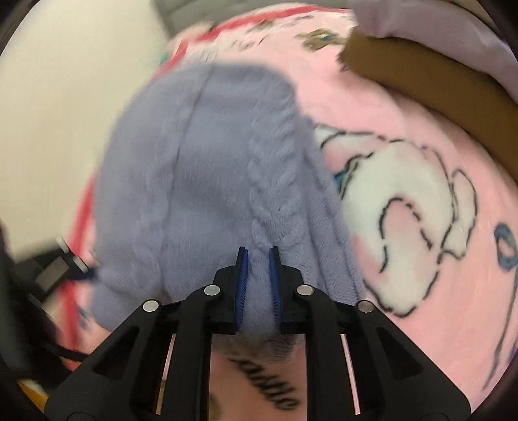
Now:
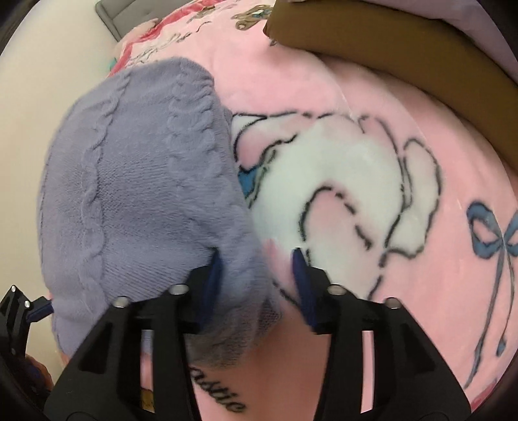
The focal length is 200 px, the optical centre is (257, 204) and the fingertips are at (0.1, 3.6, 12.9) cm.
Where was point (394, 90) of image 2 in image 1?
[445, 128]
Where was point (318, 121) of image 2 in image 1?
[390, 144]
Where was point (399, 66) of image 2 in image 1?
[451, 109]
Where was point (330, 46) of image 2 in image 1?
[398, 82]
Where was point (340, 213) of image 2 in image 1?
[409, 219]
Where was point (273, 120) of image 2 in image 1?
[353, 137]
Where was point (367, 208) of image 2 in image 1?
[429, 217]
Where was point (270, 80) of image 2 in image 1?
[345, 101]
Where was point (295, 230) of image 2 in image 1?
[375, 229]
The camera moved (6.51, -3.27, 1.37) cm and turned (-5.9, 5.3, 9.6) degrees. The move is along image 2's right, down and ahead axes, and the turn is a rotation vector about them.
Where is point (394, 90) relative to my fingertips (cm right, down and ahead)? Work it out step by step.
Match in image 1: (445, 128)
Lens distortion: too large to triangulate
Estimated depth ≈ 16.7 cm
Right of the camera ≈ 16.4 cm
Down from the camera ≈ -13.7 cm
From the fingertips = (right, down, depth) - fingertips = (16.4, -13.7, 16.7) - (0.1, 3.6, 12.9) = (16.3, -17.3, 3.8) cm
Would the fingertips close on that exact spot? no
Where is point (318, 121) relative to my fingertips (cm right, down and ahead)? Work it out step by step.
Match in image 1: (390, 144)
Lens distortion: too large to triangulate
Estimated depth ≈ 18.4 cm
Right of the camera ≈ 6.1 cm
Down from the camera ≈ -8.4 cm
From the fingertips = (right, down, depth) - fingertips = (6.1, -8.4, 18.4) - (0.1, 3.6, 12.9) = (6.0, -12.0, 5.5) cm
Would the fingertips close on that exact spot? no
